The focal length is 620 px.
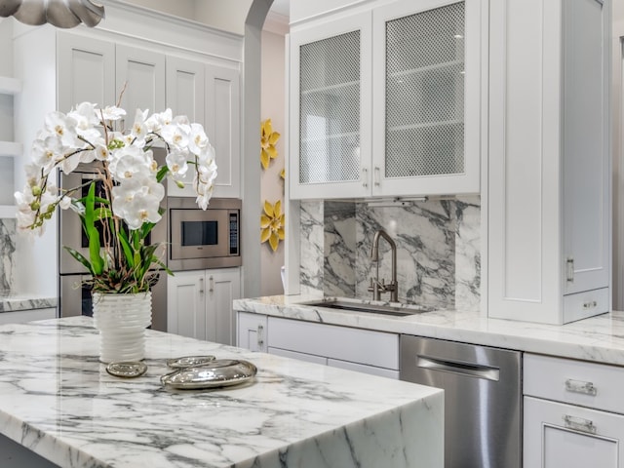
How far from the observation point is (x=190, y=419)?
1.17 meters

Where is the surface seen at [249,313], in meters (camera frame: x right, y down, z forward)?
(-0.33, 0.42, 3.23)

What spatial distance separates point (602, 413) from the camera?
200cm

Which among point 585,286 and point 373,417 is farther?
point 585,286

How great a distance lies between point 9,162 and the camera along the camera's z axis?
378cm

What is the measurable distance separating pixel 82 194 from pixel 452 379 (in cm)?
229

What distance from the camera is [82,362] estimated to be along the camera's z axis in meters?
1.67

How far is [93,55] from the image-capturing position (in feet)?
11.7

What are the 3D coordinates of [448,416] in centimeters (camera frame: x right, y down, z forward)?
(53, 71, 240)

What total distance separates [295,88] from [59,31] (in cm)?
133

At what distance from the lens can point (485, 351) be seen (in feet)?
7.52

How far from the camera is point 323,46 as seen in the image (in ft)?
10.9

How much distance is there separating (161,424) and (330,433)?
314mm

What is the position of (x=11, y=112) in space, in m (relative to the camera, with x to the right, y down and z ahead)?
(-1.86, -0.75, 3.81)

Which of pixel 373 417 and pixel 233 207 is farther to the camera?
pixel 233 207

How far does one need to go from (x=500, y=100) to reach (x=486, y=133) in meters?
0.14

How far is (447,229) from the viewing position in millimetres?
3109

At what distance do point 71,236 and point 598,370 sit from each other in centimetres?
269

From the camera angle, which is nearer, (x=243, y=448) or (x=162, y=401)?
(x=243, y=448)

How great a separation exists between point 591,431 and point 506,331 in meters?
0.43

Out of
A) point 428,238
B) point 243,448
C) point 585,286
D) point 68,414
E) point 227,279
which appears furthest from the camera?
point 227,279

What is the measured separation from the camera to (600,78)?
2691mm

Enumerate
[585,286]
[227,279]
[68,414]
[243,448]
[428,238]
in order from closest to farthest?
[243,448]
[68,414]
[585,286]
[428,238]
[227,279]
